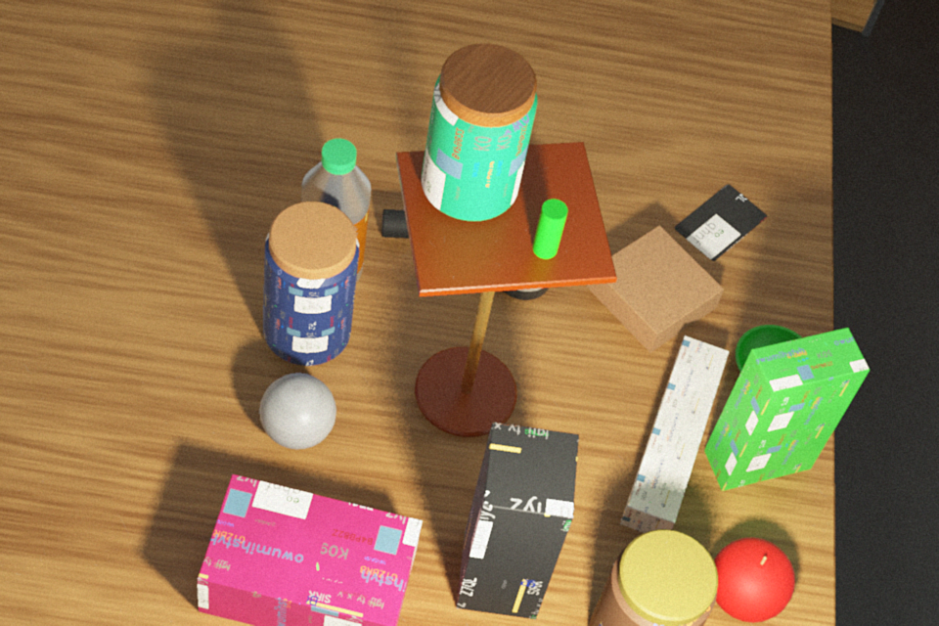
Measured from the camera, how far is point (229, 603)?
141.0cm

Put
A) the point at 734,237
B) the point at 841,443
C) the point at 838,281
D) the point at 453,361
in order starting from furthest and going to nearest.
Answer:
the point at 838,281 → the point at 841,443 → the point at 734,237 → the point at 453,361

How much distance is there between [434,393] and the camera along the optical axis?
61.78 inches

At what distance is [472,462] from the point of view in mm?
1544

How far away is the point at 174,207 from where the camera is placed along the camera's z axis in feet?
5.443

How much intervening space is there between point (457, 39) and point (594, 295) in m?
0.342

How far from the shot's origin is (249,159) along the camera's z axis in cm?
170.1

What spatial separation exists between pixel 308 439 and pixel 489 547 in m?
0.217

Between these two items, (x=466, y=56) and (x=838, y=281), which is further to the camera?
(x=838, y=281)

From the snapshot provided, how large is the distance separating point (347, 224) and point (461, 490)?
25.7cm

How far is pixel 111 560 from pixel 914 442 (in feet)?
4.428

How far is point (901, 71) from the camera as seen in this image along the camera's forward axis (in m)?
2.822

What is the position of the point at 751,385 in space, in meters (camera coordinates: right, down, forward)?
(0.236, 0.061, 1.446)

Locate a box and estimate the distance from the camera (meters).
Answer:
(675, 437), 1.540 meters

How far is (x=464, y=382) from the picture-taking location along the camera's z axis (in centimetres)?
156.0

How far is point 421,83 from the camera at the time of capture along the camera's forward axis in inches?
70.04

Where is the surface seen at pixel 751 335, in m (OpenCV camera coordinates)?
(0.268, 0.022, 1.638)

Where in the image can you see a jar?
(659,583)

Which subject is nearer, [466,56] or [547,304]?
[466,56]
